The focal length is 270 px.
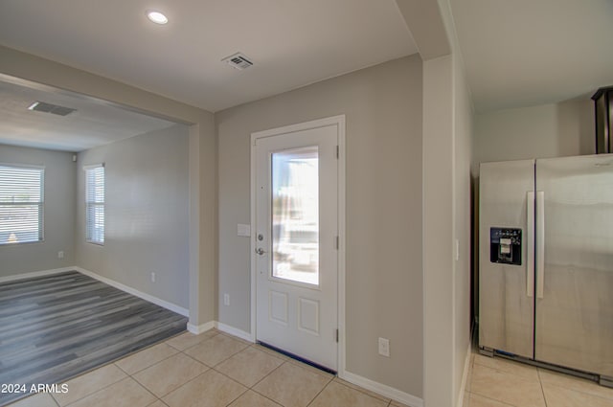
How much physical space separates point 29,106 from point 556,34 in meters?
4.99

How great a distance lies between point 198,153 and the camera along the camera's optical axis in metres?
3.11

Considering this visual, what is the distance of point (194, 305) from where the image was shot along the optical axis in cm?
312

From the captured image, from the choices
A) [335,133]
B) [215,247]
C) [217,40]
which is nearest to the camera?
[217,40]

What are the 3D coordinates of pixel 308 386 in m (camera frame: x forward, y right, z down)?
(2.16, 0.02, 1.48)

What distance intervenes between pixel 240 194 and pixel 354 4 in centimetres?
207

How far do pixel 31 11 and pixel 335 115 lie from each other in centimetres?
202

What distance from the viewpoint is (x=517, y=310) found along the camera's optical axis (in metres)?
2.54

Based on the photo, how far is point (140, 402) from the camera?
1.99 m

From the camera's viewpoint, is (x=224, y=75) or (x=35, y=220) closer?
(x=224, y=75)

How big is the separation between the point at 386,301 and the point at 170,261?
305 cm

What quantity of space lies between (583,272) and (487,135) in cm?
174

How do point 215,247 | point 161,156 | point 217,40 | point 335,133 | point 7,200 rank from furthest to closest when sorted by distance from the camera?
point 7,200
point 161,156
point 215,247
point 335,133
point 217,40

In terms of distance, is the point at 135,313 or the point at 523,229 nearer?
the point at 523,229

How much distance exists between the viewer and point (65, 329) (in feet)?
10.4

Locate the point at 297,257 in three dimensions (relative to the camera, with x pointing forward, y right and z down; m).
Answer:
(2.54, -0.09, 0.51)

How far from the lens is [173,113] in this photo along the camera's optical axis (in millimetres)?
2863

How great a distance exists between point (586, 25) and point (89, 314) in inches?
224

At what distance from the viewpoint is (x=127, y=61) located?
2096 mm

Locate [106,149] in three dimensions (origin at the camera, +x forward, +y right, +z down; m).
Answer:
(5.01, -3.74, -1.00)

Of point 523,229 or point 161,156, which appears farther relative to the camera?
point 161,156

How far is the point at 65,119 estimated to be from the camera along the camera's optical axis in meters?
3.53

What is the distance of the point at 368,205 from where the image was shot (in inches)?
84.4
